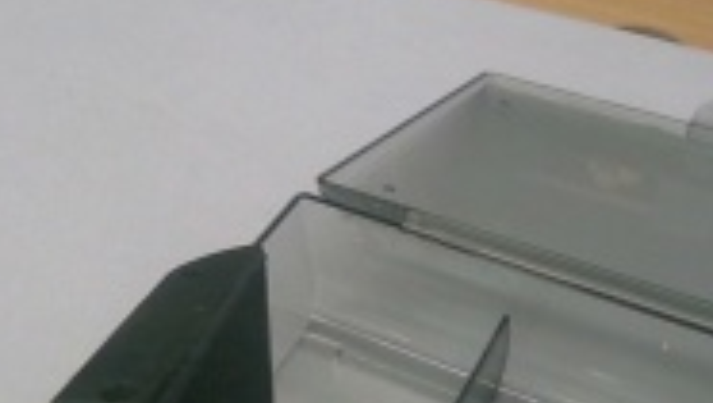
[request] How far back from the lens is point (557, 312)?
[reply] 8.1 inches.
[request] Compute the depth of the lid at (691, 201) in camera coordinates.
[reply] 10.4 inches.
[request] checking depth order, point (155, 374) or point (208, 159) nearer the camera?
[reply] Point (155, 374).
[request] hey which is further back, point (258, 94) or point (373, 182)
[reply] Point (258, 94).
[request] Which is the more distant of point (492, 378) and point (668, 251)?
[reply] Point (668, 251).
[request] What's the straight distance from point (492, 378) over to point (155, 374)?
[reply] 5.9 inches.
